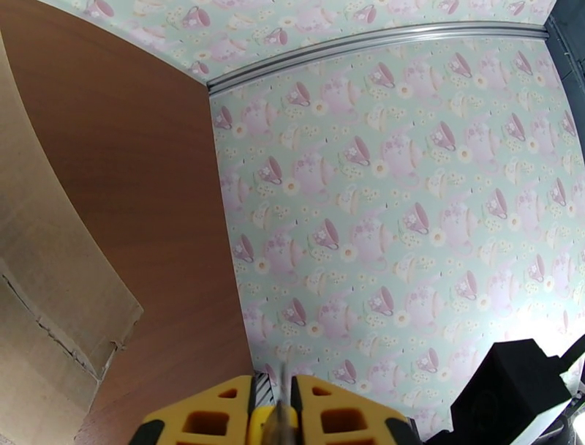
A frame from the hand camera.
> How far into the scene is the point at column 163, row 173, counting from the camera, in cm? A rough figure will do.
The camera is 48 centimeters from the point at column 163, row 173.
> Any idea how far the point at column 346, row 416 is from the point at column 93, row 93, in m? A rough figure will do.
They're about 0.45 meters apart.
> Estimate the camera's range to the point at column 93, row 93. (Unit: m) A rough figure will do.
The camera is 0.34 meters from the point at column 93, row 93.
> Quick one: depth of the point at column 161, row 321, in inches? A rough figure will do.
The camera is 16 inches from the point at column 161, row 321.
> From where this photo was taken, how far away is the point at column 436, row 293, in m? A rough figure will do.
I'd estimate 0.59 meters.
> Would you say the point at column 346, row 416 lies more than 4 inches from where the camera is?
no
